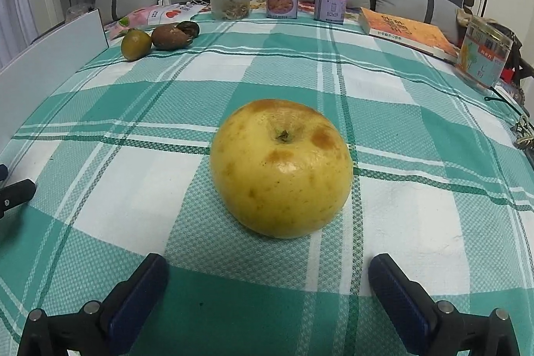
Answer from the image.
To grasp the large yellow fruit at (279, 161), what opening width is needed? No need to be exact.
About 6 centimeters
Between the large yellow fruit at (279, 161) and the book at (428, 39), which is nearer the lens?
The large yellow fruit
